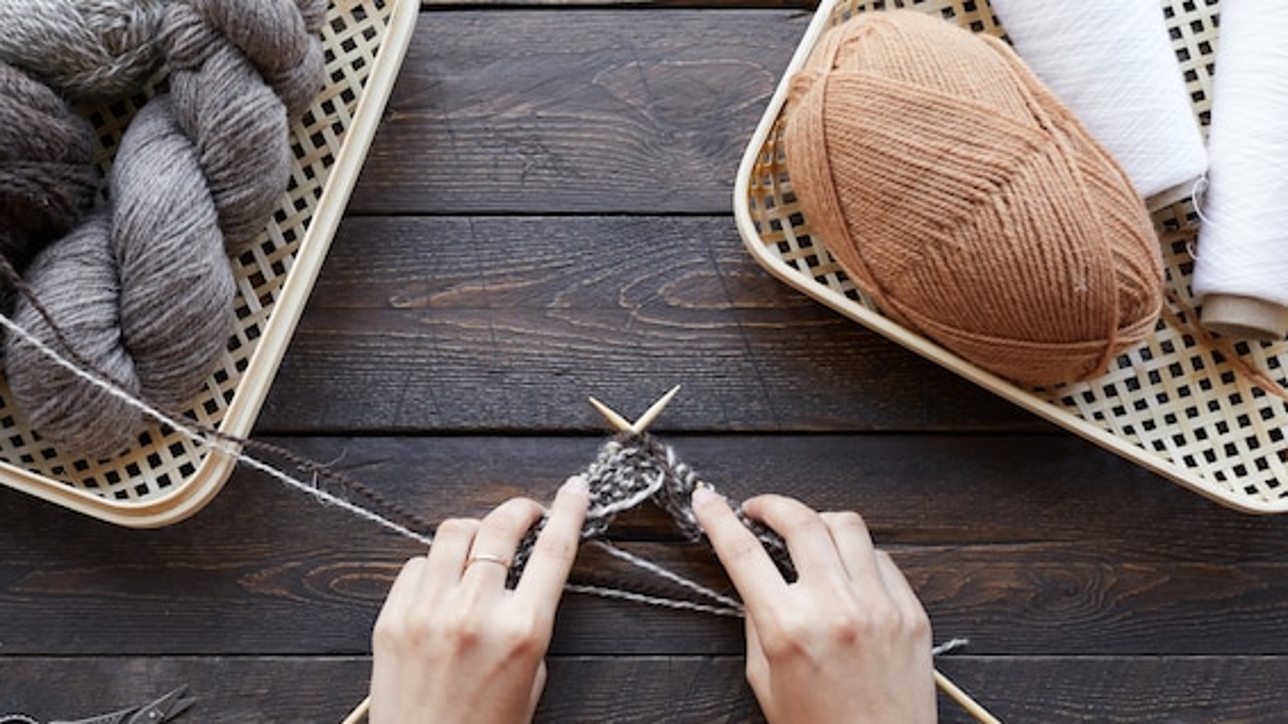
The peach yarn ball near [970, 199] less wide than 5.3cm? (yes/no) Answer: No.
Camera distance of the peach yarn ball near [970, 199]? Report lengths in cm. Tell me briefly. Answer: The depth of the peach yarn ball near [970, 199] is 76.9cm.
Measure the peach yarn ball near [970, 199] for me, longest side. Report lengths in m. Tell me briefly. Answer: The length of the peach yarn ball near [970, 199] is about 0.174m.
